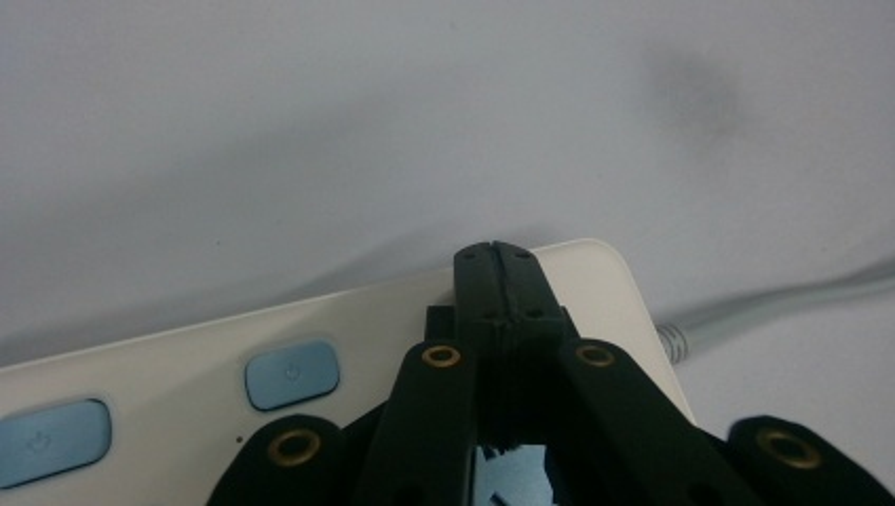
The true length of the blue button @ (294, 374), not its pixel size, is 0.018 m.
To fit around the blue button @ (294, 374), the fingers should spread 0.011 m.
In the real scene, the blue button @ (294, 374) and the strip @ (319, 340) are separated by 0.009 m, point to point.
